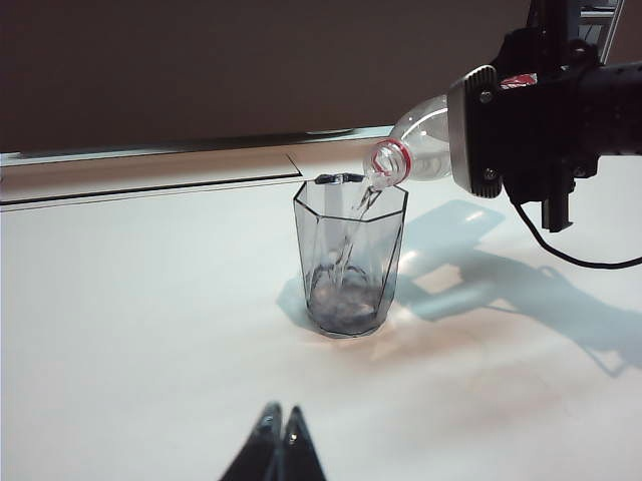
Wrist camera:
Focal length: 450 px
What is the Euclidean distance between pixel 153,378 and the mug seen at 350,263? Give it in centimeters. A rough figure will do. Digits only. 15
nearer the camera? pixel 168,20 or the mug seen at 350,263 mug seen at 350,263
Of pixel 442,335 and pixel 243,89, which has the smaller depth? pixel 442,335
Pixel 179,60 or pixel 389,233, which one's closer? pixel 389,233
Find the distance between pixel 153,378 and the camera. Give it in centimeters. A rough figure will do. Digits only. 30
